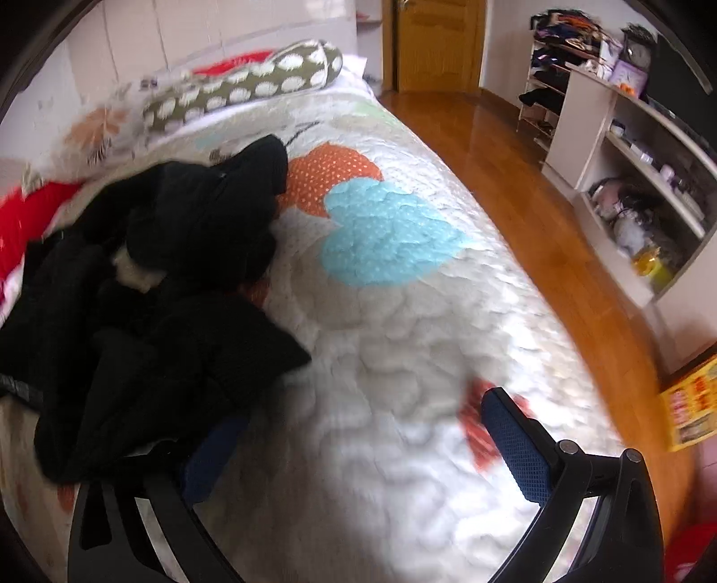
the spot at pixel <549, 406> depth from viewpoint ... 11.6 centimetres
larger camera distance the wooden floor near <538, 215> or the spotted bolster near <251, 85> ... the wooden floor
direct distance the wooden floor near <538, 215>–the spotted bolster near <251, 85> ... 117.4 centimetres
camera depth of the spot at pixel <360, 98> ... 34.1 centimetres
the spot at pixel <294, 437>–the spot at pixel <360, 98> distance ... 45.0 centimetres
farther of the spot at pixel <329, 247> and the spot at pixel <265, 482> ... the spot at pixel <329, 247>
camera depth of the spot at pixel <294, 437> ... 11.1 centimetres
